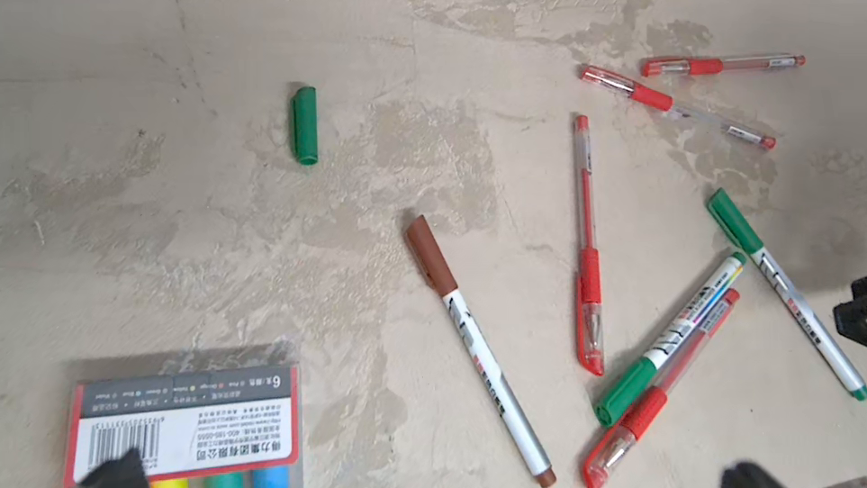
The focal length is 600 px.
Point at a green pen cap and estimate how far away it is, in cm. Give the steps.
Position in the image: (305, 122)
Endpoints: (303, 87), (305, 165)
Span in pixels = √((305 − 303)² + (165 − 87)²) = 78 px
Actual span ≈ 4.2 cm
Distance = focal length × actual span ÷ span in pixels = 600 × 4.2 ÷ 78 = 32.3 cm
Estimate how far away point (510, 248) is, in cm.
34.6
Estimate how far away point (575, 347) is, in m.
0.334
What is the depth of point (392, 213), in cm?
33.6
